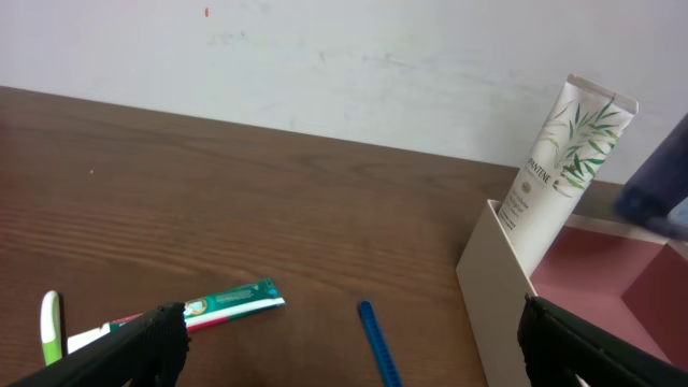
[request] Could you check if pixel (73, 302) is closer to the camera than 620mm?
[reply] Yep.
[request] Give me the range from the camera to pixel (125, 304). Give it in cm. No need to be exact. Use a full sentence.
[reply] From where the picture was taken, pixel (125, 304) is about 27cm away.
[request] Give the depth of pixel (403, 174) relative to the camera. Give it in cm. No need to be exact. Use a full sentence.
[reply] The z-distance from the camera to pixel (403, 174) is 54cm.
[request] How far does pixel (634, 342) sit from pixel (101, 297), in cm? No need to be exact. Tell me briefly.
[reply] Straight-line distance, pixel (101, 297) to pixel (634, 342): 47cm.
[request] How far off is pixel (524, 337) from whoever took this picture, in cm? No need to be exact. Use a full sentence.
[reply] Measured from the camera, pixel (524, 337) is 9cm away.
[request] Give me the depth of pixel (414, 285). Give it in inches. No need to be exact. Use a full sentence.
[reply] Pixel (414, 285) has a depth from the camera of 14in.
